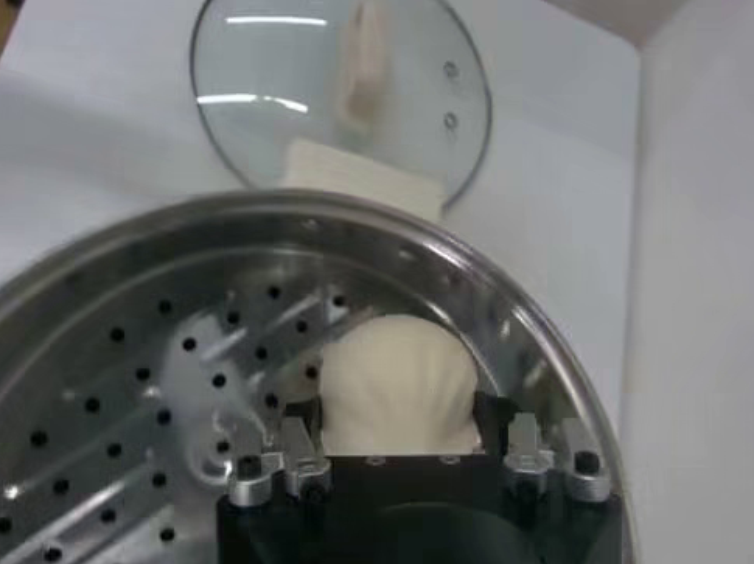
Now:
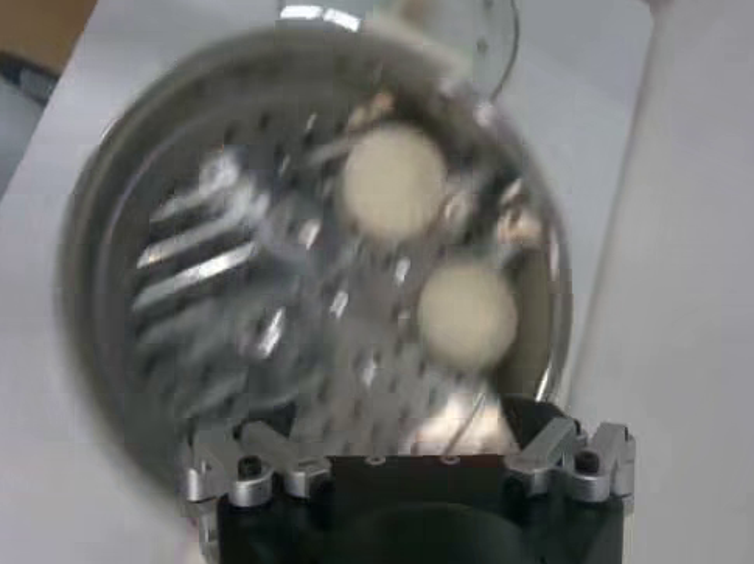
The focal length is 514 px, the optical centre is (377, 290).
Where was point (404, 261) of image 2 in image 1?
hidden
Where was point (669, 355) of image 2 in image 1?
[738, 489]
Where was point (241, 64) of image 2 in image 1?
[99, 269]
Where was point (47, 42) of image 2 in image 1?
out of view
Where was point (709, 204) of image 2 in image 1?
out of view
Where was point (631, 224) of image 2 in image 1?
[655, 308]
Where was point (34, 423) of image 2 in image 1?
out of view
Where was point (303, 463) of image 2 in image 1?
on the gripper
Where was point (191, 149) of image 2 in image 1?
[60, 374]
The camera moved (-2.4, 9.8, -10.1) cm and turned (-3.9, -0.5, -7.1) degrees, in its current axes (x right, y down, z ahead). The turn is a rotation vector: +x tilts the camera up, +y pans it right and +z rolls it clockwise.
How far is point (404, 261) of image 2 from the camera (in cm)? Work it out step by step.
Match in image 1: hidden, so can't triangulate
Estimated depth ≈ 36.2 cm
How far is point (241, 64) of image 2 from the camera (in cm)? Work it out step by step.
Match in image 1: (99, 269)
Lens distortion: small
Without the rotation = (99, 269) rotated by (3.9, 0.5, 7.1) degrees = (110, 200)
Shift in y = 200 - 64 = 136 px
Pixels from centre = 200 - 290 = -90 px
Depth = (focal length · move down - pixels from centre · move ahead) / shift = (514 · 9.8 - (-90) · (-10.1)) / 136 = (5037.2 - 909) / 136 = 4128.2 / 136 = 30.4 cm
